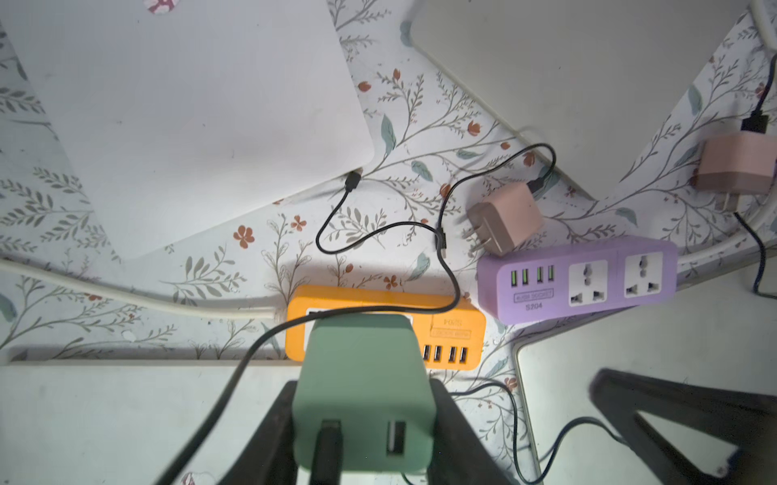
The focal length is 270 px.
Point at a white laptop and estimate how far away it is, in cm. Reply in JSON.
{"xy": [190, 118], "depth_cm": 19.0}
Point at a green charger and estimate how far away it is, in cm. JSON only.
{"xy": [363, 390], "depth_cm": 7.6}
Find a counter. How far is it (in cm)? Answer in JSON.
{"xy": [421, 125], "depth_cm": 21.5}
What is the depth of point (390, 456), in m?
0.075
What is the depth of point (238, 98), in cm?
19.1
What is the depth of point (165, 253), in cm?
21.5
